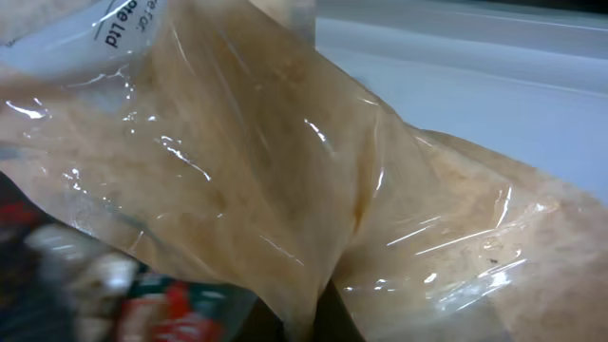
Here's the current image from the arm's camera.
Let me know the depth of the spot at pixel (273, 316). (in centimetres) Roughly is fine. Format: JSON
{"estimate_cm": 6}

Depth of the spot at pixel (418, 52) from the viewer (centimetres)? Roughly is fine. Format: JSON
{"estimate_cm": 25}

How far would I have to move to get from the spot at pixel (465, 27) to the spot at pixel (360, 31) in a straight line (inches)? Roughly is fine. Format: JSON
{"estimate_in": 3}

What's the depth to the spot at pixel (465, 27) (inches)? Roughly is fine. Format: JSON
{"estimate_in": 9}

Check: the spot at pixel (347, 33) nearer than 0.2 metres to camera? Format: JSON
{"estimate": false}

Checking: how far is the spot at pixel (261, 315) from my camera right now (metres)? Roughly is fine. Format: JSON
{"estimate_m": 0.06}

